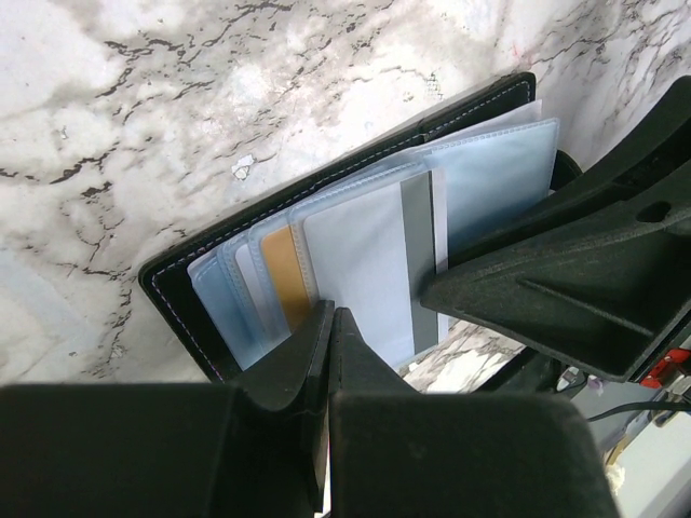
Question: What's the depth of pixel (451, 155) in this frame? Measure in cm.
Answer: Roughly 15.0 cm from the viewpoint.

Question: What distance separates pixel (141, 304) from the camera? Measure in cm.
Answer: Close to 12.3 cm.

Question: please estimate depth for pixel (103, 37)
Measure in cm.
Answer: It's about 9.0 cm away.

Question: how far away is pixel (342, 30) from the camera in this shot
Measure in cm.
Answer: About 11.8 cm.

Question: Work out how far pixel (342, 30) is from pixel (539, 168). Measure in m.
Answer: I'd say 0.099 m.

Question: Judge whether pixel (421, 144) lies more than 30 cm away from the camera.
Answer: no

